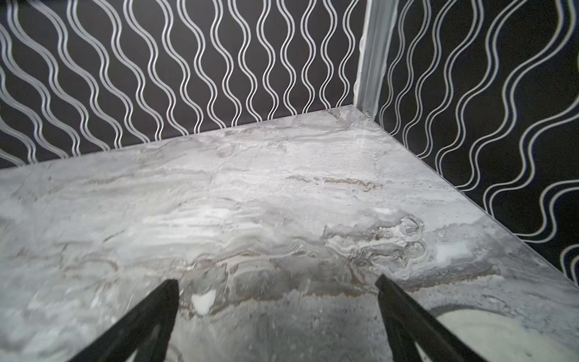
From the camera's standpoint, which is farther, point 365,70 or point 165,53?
point 365,70

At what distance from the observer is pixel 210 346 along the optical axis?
0.495 feet

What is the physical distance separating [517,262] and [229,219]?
0.904 ft

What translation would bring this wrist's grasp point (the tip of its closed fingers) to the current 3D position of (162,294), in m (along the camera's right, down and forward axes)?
(-0.050, -0.005, -0.011)

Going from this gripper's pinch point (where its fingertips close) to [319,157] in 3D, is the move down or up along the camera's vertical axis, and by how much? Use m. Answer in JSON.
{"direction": "up", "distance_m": 0.079}

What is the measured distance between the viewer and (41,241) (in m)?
0.237

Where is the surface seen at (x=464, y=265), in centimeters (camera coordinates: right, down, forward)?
(16.1, 7.2, 17.6)

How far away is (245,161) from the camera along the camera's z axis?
1.058ft

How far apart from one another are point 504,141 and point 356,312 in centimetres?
22.6

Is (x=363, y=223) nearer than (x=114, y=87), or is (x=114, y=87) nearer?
(x=363, y=223)

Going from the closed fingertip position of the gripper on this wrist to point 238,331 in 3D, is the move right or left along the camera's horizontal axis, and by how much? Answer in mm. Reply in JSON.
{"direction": "left", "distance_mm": 33}

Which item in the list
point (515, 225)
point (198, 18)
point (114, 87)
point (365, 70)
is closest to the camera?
point (515, 225)

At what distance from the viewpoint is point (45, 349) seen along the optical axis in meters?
0.157

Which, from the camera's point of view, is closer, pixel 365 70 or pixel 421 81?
pixel 421 81

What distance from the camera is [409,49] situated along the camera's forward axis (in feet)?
1.023

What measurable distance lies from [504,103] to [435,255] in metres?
0.162

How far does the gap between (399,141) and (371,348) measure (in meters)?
0.296

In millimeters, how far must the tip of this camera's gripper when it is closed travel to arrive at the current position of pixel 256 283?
98

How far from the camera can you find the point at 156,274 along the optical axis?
19.6 centimetres

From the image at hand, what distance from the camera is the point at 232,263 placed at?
19.8cm

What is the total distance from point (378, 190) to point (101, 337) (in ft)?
0.870

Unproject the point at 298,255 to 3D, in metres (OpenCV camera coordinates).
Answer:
(0.017, 0.072, 0.198)

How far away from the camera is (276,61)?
1.284ft

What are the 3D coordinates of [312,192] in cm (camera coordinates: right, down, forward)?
(4.2, 1.8, 26.1)

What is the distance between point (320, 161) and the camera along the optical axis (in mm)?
309

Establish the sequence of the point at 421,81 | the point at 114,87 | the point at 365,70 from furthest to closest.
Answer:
the point at 365,70 → the point at 114,87 → the point at 421,81

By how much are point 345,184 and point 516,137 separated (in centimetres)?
16.9
